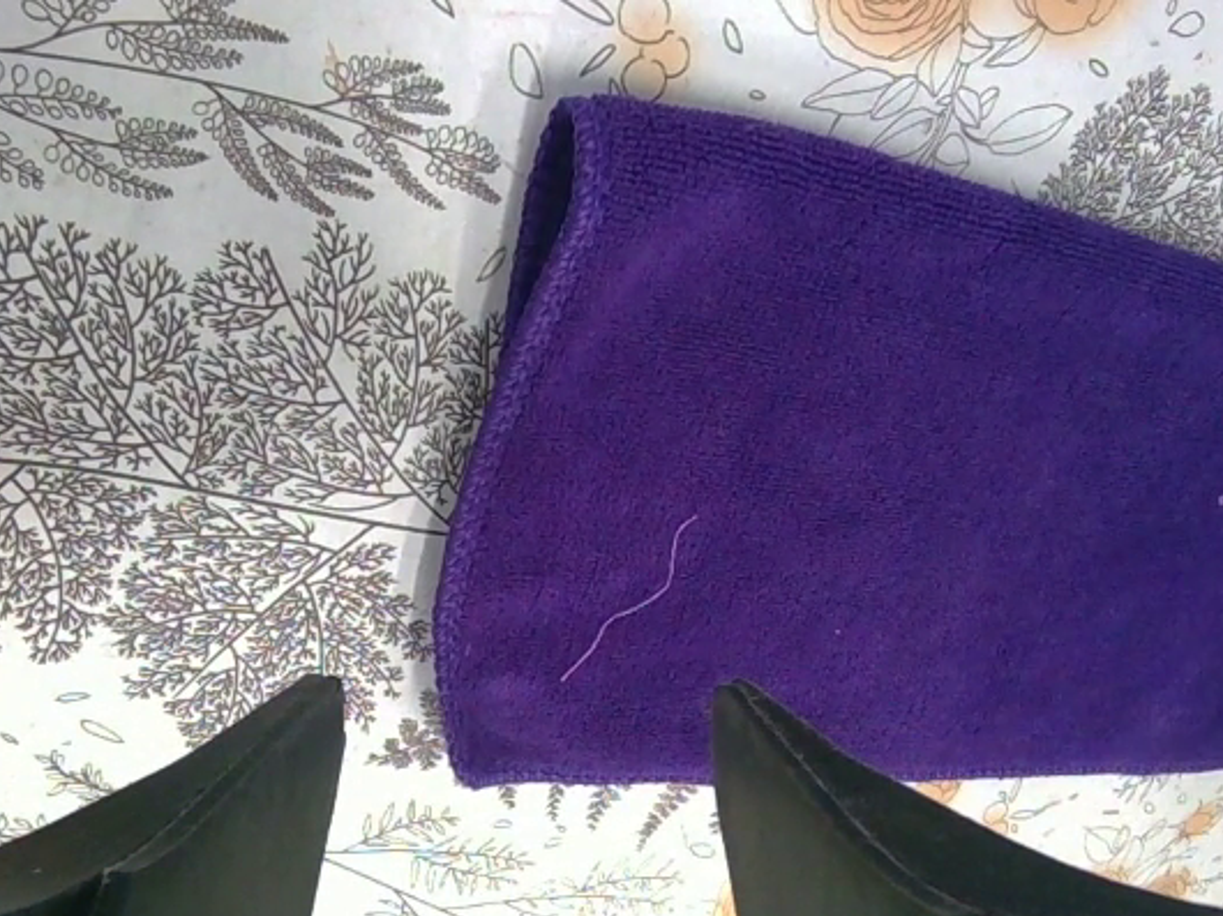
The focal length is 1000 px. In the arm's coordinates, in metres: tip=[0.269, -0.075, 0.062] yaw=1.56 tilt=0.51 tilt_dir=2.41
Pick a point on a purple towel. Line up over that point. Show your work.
Purple towel: pixel (942, 462)
Going straight down, the gripper lands at: (428, 531)
Offset right in the picture ≈ 0.120 m
Offset up in the picture ≈ 0.001 m
Picture right, in the arm's axes = (cos(yaw), sin(yaw)) = (cos(1.56), sin(1.56)) = (0.011, 1.000)
Picture up, in the arm's axes = (-sin(yaw), cos(yaw)) = (-1.000, 0.011)
Move = offset right · picture right + offset up · picture up = 0.120 · (0.011, 1.000) + 0.001 · (-1.000, 0.011) = (0.000, 0.120) m
New position = tip + move = (0.269, -0.075) + (0.000, 0.120) = (0.269, 0.045) m
Length of the move = √(0.000² + 0.120²) = 0.120 m
Already lined up (within 0.02 m)? 0.120 ≥ 0.02, so no
